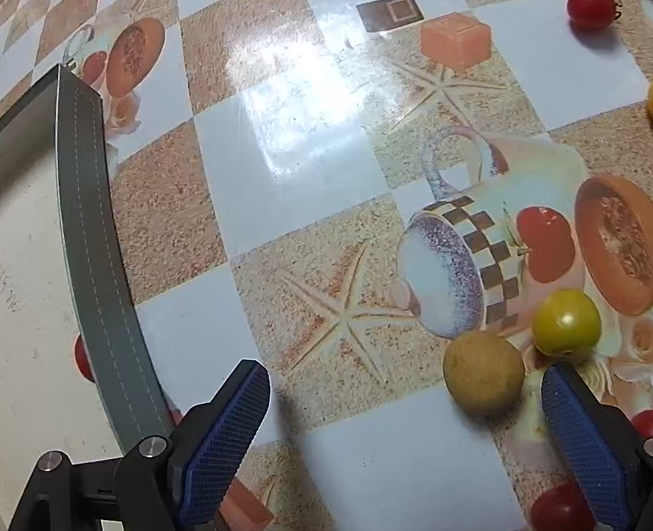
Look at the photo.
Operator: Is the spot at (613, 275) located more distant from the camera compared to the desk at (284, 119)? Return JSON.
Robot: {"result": false}
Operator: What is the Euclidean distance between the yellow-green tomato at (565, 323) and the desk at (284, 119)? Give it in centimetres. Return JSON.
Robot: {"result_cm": 12.1}
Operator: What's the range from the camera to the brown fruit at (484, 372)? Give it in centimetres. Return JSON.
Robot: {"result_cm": 10.0}
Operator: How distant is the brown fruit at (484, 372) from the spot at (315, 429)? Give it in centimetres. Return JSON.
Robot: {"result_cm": 6.1}
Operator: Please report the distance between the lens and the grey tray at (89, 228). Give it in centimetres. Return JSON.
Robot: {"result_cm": 13.7}
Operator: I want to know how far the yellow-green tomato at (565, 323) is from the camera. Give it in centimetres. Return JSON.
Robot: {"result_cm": 9.9}
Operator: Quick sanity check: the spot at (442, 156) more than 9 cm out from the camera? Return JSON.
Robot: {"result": true}
